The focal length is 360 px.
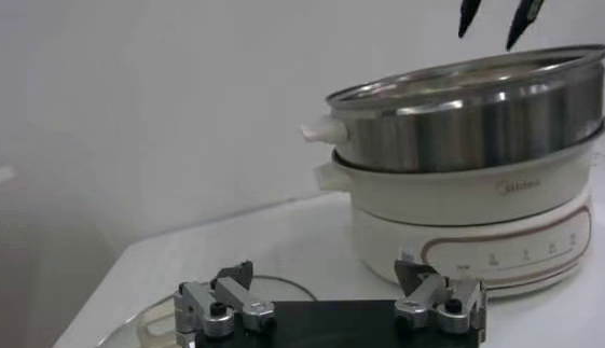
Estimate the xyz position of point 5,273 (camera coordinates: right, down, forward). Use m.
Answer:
(-0.600, 0.200, 0.711)

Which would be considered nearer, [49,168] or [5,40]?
[5,40]

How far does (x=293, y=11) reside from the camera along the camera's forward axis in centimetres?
66.3

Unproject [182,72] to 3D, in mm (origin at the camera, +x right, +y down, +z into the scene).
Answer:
(-222, -188, 664)

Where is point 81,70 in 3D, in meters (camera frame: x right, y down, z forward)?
(-0.397, -0.185, 0.640)

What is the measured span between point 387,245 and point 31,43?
26.78 inches

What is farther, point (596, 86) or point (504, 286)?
point (504, 286)

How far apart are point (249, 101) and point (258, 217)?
22.7cm

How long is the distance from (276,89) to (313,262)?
13.93 inches

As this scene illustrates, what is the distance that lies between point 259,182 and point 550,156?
533 millimetres

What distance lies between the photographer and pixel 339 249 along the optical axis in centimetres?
52.4

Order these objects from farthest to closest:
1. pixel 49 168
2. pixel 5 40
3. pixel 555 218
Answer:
pixel 49 168 > pixel 5 40 > pixel 555 218

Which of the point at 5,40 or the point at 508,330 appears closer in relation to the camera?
the point at 508,330

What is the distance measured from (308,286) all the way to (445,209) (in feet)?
0.670

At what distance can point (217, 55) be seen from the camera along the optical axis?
0.665 meters

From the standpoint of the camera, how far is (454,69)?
1.728ft

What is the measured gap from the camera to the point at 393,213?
372mm

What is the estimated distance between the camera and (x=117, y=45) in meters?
0.638

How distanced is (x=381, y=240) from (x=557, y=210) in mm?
171

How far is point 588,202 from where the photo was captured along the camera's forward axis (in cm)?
35.0

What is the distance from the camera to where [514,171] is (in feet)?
1.001

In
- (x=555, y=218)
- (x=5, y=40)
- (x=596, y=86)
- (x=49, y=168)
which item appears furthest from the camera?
(x=49, y=168)

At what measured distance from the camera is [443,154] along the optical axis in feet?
1.033
